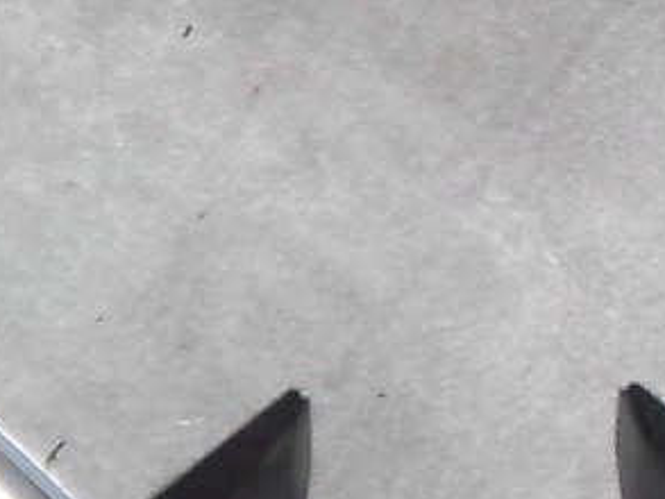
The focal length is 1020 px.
Measured from the camera, the point at [468, 273] is 317 mm away.
The z-distance from the camera to the point at [416, 193] is 332 mm.
In this image, the depth of the point at [436, 198] is roughly 329 mm.
In this image, the depth of the point at [243, 30] is roughly 382 mm.
The estimated distance from the point at [423, 200] to the point at [243, 30] is 104 mm.
distance from the point at [17, 221] to the point at [468, 273] is roughly 179 mm
